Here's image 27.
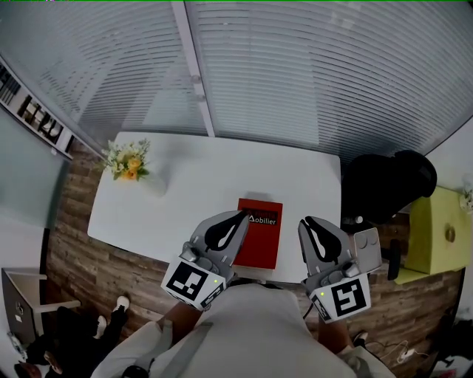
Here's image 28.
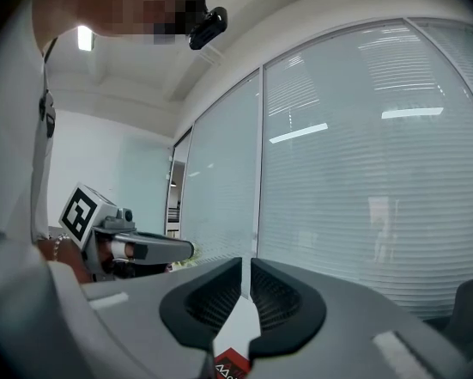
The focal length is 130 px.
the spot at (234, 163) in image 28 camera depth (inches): 34
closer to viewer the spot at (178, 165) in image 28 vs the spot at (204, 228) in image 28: spot at (204, 228) in image 28
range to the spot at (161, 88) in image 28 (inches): 87
